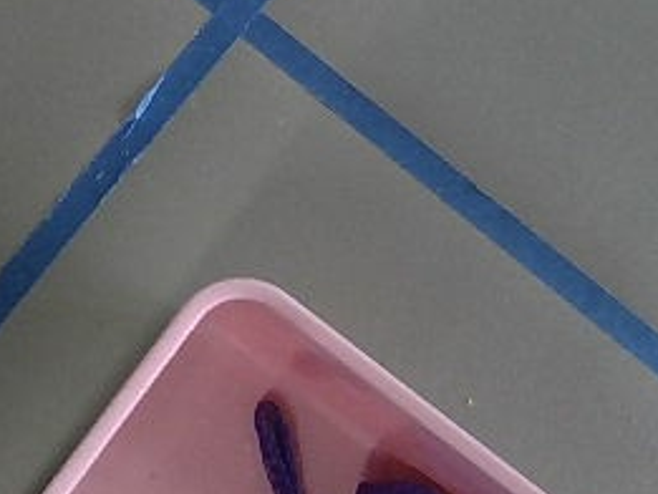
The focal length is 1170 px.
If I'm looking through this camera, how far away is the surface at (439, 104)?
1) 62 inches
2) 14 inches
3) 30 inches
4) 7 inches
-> 2) 14 inches
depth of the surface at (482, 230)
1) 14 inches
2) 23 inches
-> 1) 14 inches
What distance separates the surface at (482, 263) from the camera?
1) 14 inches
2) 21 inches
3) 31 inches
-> 1) 14 inches
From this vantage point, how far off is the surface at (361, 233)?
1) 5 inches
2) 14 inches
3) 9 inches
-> 2) 14 inches
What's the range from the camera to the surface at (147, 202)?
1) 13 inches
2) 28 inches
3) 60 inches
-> 1) 13 inches
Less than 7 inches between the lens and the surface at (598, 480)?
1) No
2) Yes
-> 1) No
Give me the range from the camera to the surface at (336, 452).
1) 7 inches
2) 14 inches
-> 2) 14 inches
